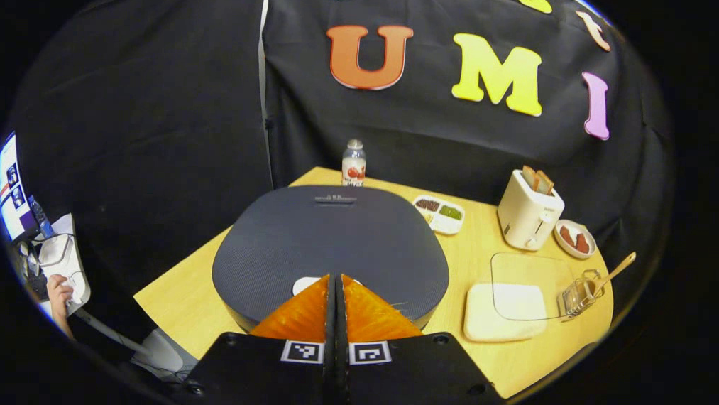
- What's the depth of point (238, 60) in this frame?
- 61.8 centimetres.
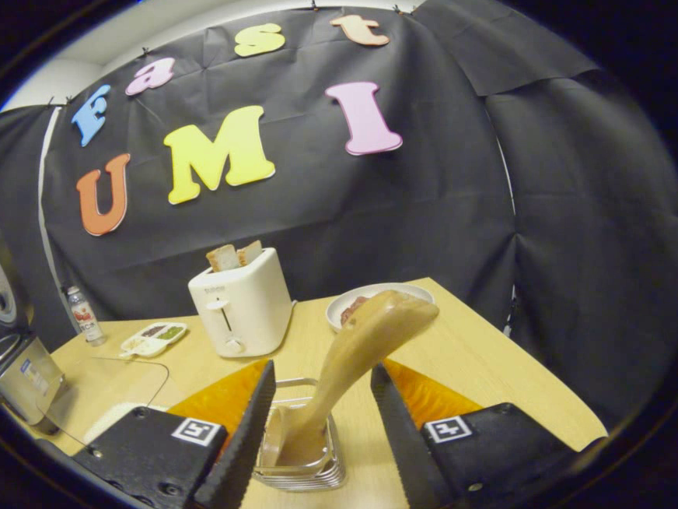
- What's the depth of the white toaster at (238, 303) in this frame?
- 34.7 centimetres.
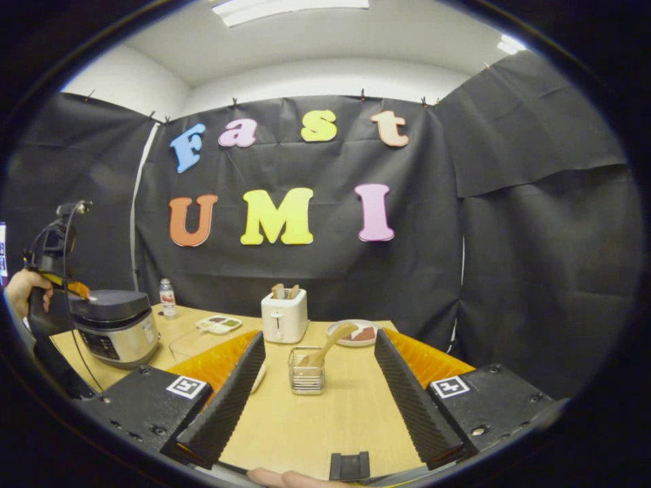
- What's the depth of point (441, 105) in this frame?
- 95.7 centimetres.
